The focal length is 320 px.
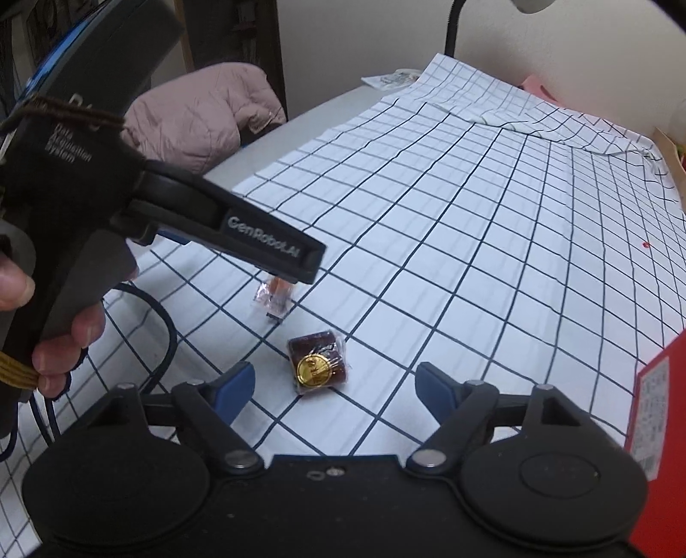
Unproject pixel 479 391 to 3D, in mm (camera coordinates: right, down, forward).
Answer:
(44, 30, 88)

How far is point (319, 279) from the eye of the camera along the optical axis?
0.252m

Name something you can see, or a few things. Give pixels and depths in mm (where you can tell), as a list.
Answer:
- red box (655,411)
- gold round label (318,364): 179 mm

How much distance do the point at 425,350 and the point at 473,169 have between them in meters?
0.273

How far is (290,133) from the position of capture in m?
0.433

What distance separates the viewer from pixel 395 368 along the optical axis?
7.96 inches

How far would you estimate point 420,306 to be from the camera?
0.762 ft

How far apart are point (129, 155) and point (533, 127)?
64.3 centimetres

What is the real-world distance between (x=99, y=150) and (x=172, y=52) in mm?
2079

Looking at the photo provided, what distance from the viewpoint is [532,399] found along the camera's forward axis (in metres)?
0.077

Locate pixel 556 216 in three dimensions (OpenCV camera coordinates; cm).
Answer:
(25.8, -8.9, 30.4)

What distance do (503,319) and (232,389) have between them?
202 millimetres

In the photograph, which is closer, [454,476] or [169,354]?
[454,476]

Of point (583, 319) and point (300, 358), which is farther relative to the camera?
point (583, 319)

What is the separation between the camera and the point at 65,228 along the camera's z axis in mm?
79

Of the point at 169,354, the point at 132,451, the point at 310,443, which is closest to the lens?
the point at 132,451

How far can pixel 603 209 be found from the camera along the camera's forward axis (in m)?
0.320

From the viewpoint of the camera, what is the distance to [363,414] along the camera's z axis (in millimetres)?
184
